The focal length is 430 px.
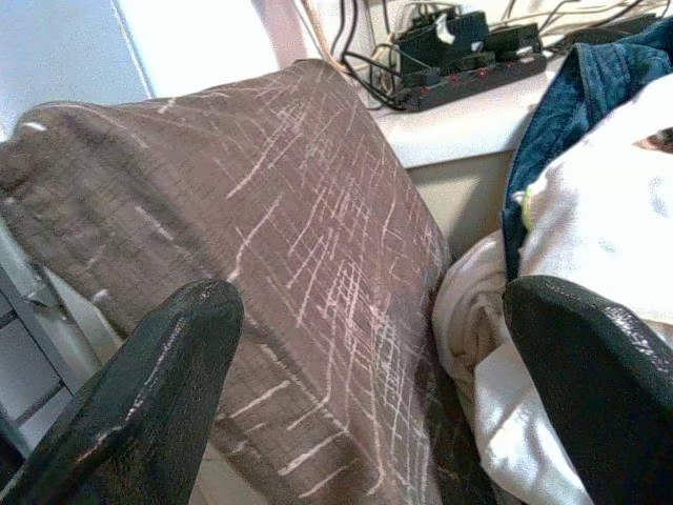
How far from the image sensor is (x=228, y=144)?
21.1 cm

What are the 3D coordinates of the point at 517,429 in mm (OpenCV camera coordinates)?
(80, 79, 191)

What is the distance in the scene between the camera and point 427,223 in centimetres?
43.1

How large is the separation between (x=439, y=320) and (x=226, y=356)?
10.23 inches

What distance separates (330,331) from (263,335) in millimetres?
54

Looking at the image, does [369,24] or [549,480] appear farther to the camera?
[369,24]

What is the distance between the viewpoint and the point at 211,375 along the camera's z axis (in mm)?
84

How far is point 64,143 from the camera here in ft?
0.436

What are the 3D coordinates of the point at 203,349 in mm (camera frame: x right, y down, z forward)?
(-25, 17, 78)

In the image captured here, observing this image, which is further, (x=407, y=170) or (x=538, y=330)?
(x=407, y=170)

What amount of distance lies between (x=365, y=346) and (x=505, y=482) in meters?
0.092

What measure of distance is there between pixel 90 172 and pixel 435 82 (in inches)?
21.40

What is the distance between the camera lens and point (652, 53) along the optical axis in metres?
0.345

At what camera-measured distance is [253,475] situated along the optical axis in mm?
171

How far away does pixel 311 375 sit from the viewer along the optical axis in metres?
0.175

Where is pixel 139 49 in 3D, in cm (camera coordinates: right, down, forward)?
(-11.7, -11.8, 24.2)

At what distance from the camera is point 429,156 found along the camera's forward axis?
17.51 inches

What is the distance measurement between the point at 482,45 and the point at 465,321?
51.3 centimetres

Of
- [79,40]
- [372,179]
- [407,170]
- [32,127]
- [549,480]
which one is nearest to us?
[32,127]

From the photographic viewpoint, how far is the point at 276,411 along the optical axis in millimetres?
164

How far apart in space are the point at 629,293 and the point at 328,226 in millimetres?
159

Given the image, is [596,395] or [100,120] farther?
[100,120]

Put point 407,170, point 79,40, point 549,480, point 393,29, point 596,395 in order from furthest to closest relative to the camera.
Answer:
point 393,29
point 407,170
point 79,40
point 549,480
point 596,395
